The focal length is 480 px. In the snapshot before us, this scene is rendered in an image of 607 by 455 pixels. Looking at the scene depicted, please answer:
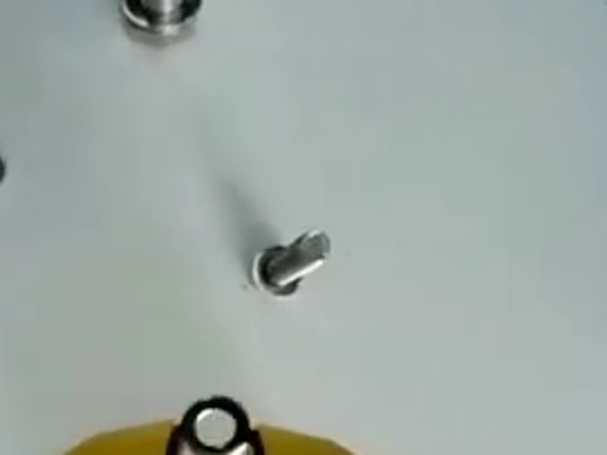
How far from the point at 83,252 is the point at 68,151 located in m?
0.04

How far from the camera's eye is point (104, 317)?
0.538ft

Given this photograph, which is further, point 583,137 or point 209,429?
point 583,137

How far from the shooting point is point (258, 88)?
0.20 metres

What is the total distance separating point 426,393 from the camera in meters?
0.19

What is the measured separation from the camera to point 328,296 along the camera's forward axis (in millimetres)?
187

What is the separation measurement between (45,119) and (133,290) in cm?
8.3

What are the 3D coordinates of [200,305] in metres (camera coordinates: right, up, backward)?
(-0.038, -0.030, -0.174)

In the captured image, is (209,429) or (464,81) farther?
(464,81)

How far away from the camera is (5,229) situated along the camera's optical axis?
0.16 m

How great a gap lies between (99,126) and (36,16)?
7.2cm

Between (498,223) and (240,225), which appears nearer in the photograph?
(240,225)

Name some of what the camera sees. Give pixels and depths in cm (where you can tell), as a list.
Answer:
- small bolt [287, 261]
- washer [216, 429]: 11.9 cm

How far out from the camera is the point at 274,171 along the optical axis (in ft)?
0.63

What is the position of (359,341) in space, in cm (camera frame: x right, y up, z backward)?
(2.3, -4.5, -18.6)

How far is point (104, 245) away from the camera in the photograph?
17.0 centimetres

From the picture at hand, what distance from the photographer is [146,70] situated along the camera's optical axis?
0.19 meters

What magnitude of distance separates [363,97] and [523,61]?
0.11 meters
